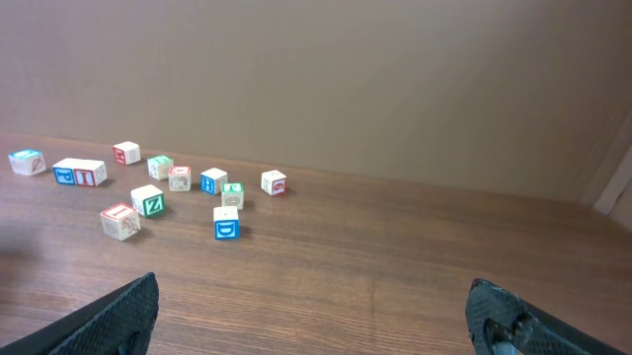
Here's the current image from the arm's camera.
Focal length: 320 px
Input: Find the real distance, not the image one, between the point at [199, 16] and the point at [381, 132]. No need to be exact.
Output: 37 cm
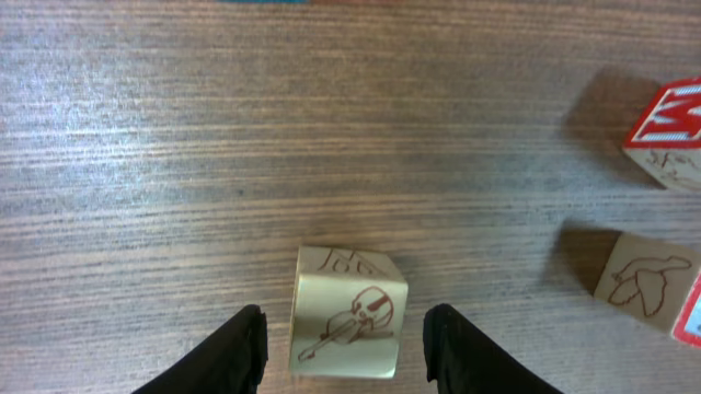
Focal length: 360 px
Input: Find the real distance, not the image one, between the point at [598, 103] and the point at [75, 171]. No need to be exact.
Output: 18 cm
